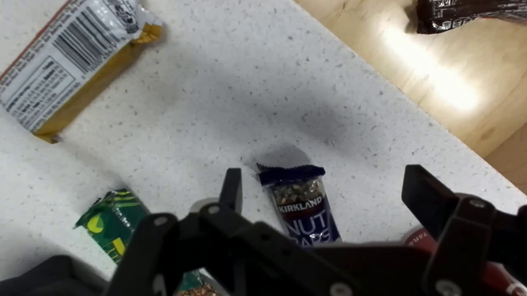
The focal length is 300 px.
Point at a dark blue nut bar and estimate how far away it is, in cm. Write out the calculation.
Position in the image: (306, 213)
Opposite edges: (274, 207), (326, 195)
Span in the image = sqrt((326 - 274)^2 + (207 - 195)^2) = 53 px
True span: about 3.6 cm
Distance from the camera = focal length * true span / span in the image = 300 * 3.6 / 53 = 20.4 cm
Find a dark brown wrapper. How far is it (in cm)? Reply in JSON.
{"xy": [457, 14], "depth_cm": 27.9}
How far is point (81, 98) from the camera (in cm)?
19.3
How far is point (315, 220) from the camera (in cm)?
20.1
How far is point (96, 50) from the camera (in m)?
0.170
